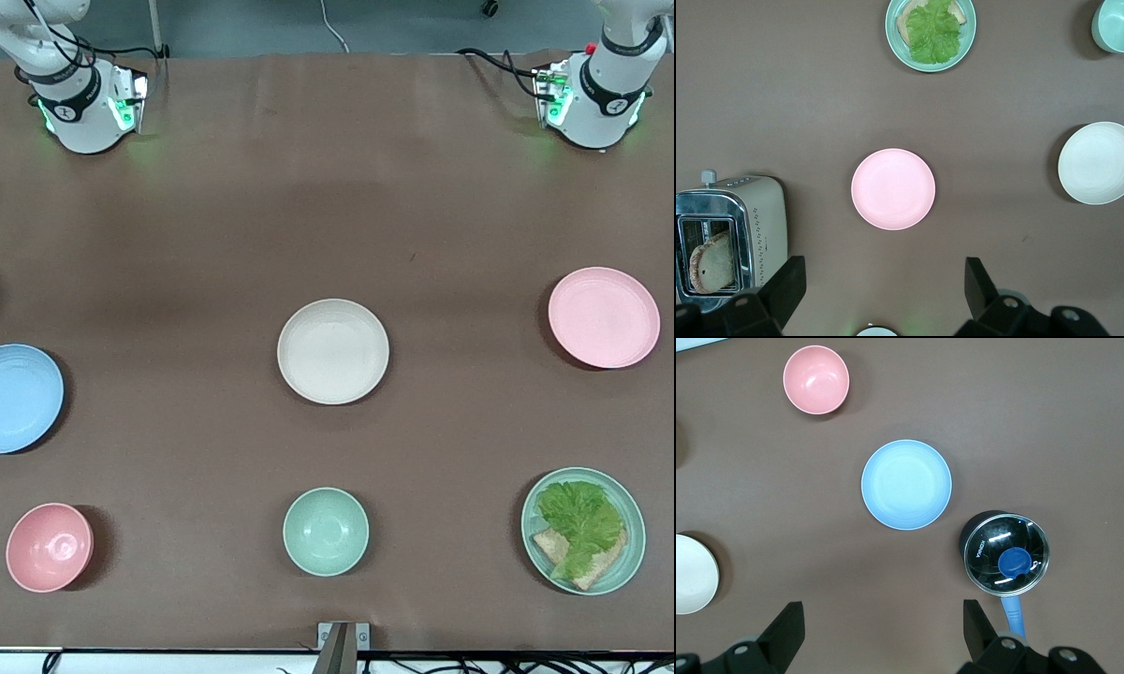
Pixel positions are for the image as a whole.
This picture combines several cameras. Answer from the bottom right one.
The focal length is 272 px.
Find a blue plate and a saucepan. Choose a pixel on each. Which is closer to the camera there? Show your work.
Blue plate: pixel (906, 484), depth ≈ 61.8 cm
Saucepan: pixel (1005, 551), depth ≈ 51.8 cm
Depths: 51.8 < 61.8
Closer: saucepan
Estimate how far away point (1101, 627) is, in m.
0.637
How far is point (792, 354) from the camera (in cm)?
59.7
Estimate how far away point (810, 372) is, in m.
0.589
